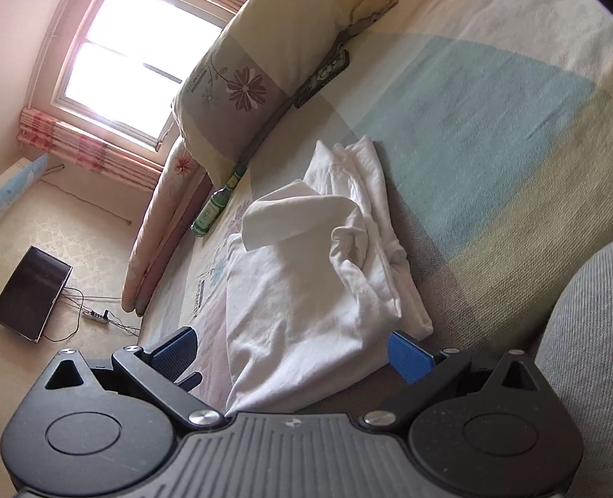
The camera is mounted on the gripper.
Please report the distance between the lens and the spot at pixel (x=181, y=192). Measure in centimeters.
105 centimeters, roughly.
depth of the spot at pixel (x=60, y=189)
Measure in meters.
Roughly 2.24 meters.
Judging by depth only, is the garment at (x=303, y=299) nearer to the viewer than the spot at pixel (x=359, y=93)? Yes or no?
Yes.
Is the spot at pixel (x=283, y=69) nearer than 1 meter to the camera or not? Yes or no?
Yes.
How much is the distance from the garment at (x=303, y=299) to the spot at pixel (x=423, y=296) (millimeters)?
Looks like 92 millimeters.
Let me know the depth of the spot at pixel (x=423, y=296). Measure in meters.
Somewhere near 0.18 meters.
